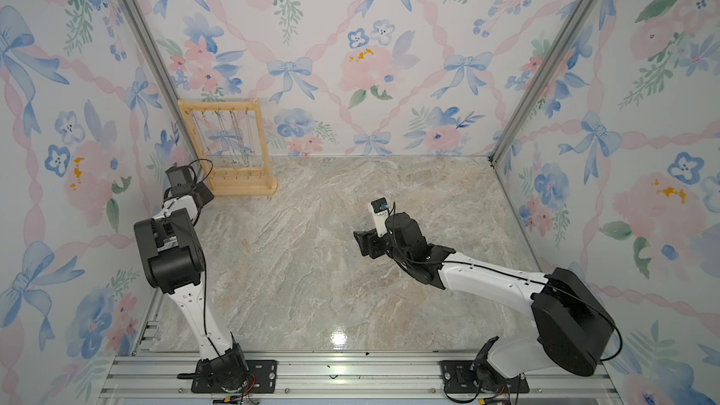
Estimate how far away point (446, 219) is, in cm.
105.7
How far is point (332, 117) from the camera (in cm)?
112.2
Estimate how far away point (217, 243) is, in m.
0.995
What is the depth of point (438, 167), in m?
1.210
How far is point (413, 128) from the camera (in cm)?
116.8
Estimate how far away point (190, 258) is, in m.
0.558
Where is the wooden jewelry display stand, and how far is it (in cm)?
(255, 182), 112.8 cm
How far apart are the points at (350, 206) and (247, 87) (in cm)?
53.5
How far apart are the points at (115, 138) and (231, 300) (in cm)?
52.5
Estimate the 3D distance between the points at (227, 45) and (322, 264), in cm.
72.1
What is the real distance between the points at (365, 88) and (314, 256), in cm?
57.7
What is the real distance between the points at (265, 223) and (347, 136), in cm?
45.6
